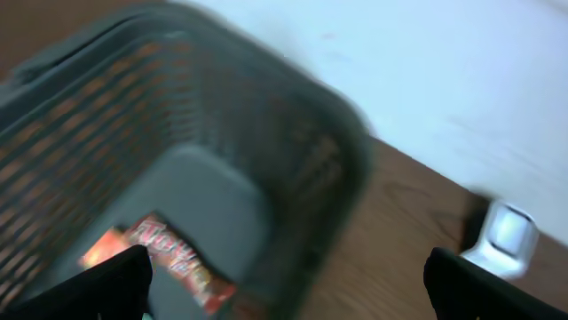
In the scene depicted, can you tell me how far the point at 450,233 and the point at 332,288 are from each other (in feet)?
0.93

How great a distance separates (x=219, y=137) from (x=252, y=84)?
0.15m

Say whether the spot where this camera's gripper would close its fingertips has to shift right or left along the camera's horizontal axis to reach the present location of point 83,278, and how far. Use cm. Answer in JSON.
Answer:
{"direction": "left", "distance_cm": 5.0}

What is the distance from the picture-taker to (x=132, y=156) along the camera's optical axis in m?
0.41

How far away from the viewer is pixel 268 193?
49.1 centimetres

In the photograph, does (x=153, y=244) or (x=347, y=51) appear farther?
(x=347, y=51)

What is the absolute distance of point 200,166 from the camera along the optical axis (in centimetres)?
49.5

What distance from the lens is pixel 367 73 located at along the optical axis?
0.52 metres

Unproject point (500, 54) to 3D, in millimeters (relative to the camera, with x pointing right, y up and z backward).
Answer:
(300, 148, -398)

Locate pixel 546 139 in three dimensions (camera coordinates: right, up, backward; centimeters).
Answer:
(41.7, 3.4, -45.6)

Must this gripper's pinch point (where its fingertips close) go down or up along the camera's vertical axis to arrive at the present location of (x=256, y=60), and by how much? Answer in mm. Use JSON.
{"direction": "up", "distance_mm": 138}

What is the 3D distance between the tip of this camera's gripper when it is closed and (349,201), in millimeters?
179

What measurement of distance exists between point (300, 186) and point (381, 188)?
256mm

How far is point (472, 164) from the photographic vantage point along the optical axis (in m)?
0.56

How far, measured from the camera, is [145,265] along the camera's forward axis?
10.0 cm

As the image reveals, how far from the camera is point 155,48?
0.32 metres

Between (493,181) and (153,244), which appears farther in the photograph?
(493,181)

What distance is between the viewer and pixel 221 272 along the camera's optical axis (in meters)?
0.43

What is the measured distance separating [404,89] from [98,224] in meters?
0.54

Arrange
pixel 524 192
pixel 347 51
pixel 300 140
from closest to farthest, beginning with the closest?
pixel 300 140
pixel 347 51
pixel 524 192

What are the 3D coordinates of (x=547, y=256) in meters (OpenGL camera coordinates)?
(0.561, -0.206, -0.612)

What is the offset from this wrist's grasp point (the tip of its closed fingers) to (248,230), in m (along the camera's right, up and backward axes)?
(-0.060, -0.079, -0.369)

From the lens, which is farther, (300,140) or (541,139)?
(541,139)

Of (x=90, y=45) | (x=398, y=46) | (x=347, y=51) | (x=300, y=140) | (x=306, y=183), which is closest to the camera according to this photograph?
(x=90, y=45)

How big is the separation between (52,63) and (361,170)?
288mm

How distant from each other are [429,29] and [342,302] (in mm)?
449

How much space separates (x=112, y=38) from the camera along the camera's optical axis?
276mm
